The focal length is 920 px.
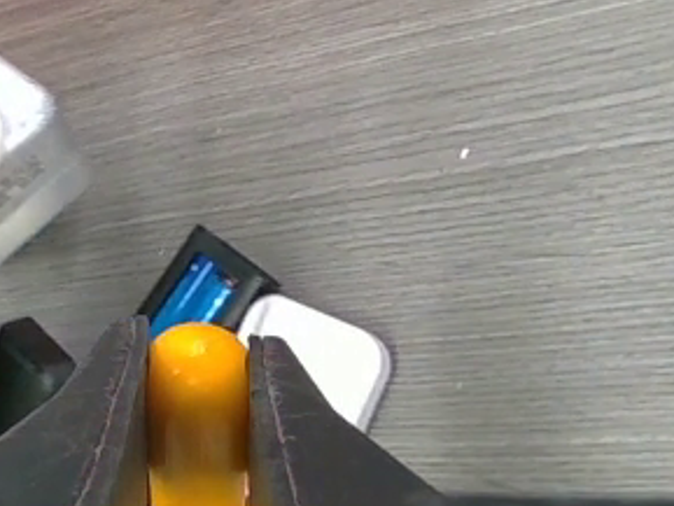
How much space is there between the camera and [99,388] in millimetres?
111

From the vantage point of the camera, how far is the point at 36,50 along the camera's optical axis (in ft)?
1.250

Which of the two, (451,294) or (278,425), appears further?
(451,294)

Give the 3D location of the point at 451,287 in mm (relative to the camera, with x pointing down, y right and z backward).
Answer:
(11, 34, -283)

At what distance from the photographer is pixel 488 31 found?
11.88 inches

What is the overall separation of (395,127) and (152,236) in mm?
97

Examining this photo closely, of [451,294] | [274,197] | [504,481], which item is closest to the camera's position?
[504,481]

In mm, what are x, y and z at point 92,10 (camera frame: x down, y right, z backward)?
(-102, -103, -374)

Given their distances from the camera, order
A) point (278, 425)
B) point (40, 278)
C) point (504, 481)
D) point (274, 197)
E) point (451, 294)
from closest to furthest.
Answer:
point (278, 425)
point (504, 481)
point (451, 294)
point (274, 197)
point (40, 278)

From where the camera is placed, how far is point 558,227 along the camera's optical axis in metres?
0.276

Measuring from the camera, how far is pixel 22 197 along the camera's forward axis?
17.9 cm

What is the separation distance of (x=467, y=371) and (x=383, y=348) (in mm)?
27

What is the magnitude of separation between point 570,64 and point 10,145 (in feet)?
0.598

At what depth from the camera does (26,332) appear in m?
0.204

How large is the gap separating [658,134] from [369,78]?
0.094m

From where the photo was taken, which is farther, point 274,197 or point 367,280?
point 274,197

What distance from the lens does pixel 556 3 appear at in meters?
0.296

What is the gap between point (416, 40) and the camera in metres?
0.311

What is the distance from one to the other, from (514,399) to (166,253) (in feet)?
0.436

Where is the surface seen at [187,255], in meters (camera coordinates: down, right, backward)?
(0.001, -0.051, -0.307)

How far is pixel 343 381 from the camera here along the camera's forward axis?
285 millimetres

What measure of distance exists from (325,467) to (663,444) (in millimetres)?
185
